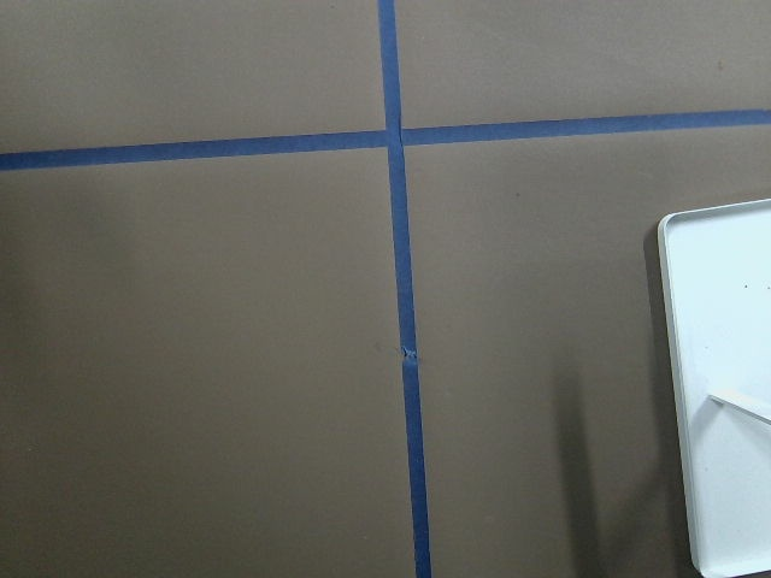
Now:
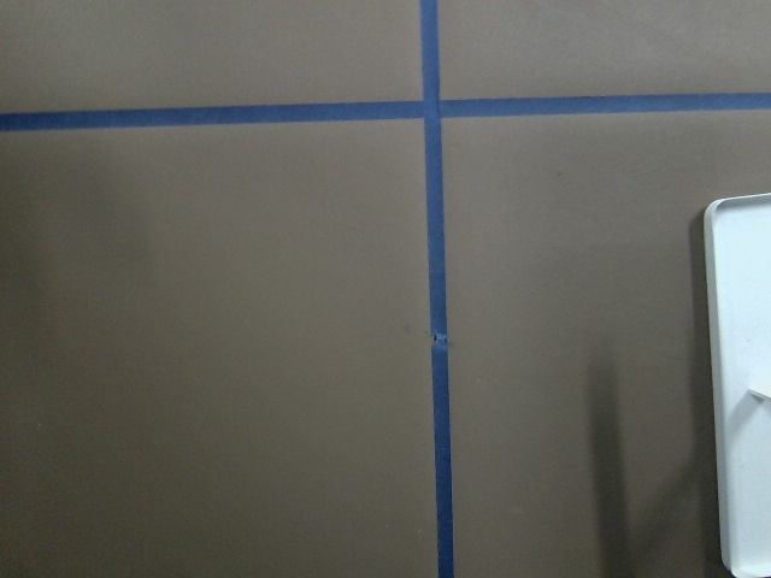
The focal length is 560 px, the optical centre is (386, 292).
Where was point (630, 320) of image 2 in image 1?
[592, 331]
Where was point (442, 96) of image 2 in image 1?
[404, 125]
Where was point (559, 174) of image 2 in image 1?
[518, 194]
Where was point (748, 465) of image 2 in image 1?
[713, 467]
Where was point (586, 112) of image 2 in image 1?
[540, 136]
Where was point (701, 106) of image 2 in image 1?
[650, 126]
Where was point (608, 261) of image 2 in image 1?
[568, 276]
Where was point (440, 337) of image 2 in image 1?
[410, 354]
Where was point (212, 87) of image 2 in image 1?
[186, 123]
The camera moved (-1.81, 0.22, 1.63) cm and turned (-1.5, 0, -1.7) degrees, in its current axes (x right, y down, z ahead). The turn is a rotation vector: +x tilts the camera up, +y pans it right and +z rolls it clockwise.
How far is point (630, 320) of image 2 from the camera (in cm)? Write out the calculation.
In image 1: (592, 331)
Lens distortion: small
Without the rotation = (592, 331) rotated by (1.5, 0, 1.7) degrees = (591, 322)
Shift in x = 591 - 630 = -39 px
Pixels from centre = 591 - 386 = 205 px
Depth = (focal length × move right - pixels from centre × move ahead) / shift = (560 × (-1.81) - 205 × 1.63) / (-39) = (-1013.6 - 334.15) / (-39) = -1347.75 / (-39) = 34.6 cm
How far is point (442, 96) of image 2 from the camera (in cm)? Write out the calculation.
In image 1: (404, 125)
Lens distortion: small
Without the rotation = (404, 125) rotated by (1.5, 0, 1.7) degrees = (409, 110)
Shift in x = 409 - 442 = -33 px
Pixels from centre = 409 - 386 = 23 px
Depth = (focal length × move right - pixels from centre × move ahead) / shift = (560 × (-1.81) - 23 × 1.63) / (-33) = (-1013.6 - 37.49) / (-33) = -1051.09 / (-33) = 31.9 cm
